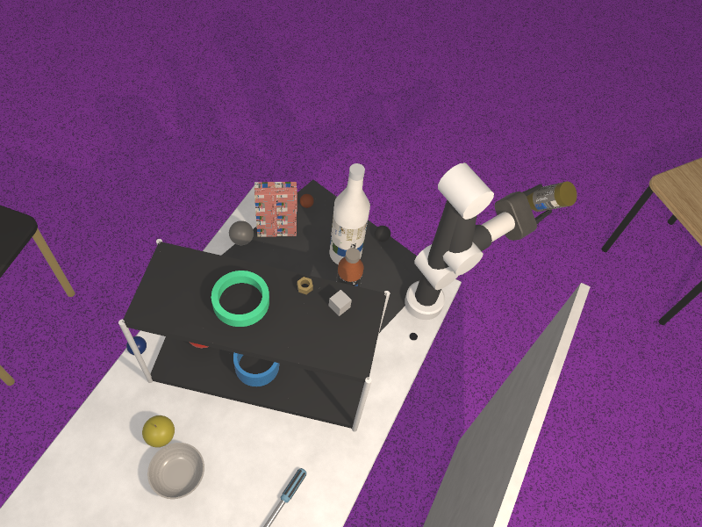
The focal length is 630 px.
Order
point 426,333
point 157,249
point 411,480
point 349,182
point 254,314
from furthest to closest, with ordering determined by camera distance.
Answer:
point 411,480, point 426,333, point 349,182, point 157,249, point 254,314

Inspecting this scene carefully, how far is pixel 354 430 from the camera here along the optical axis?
126.9 centimetres

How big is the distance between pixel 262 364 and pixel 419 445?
3.565ft

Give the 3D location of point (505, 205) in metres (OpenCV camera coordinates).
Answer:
(0.316, -0.117, 1.293)

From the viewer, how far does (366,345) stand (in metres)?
1.088

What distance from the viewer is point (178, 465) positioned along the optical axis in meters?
1.207

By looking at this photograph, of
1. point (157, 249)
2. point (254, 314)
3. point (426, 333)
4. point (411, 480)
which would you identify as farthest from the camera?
point (411, 480)

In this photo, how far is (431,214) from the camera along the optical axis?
2.764 metres

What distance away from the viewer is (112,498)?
1.171 metres

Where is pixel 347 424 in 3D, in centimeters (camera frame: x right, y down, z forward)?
(-0.6, 32.1, 126.4)

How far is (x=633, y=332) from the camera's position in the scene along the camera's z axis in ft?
8.319

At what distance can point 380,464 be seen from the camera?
2.175 m

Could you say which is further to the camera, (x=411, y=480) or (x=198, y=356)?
(x=411, y=480)

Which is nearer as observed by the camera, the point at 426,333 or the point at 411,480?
the point at 426,333

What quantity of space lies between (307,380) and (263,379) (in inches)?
3.74

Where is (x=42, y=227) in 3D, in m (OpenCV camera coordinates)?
(-1.247, -0.147, 2.565)

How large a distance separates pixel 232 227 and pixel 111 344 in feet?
3.703

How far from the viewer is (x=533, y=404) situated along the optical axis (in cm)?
119.9

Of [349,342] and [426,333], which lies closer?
[349,342]

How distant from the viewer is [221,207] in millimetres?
2690

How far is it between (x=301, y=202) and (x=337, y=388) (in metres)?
0.477

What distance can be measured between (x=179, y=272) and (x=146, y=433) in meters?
0.318

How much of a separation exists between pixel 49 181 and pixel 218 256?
1879mm
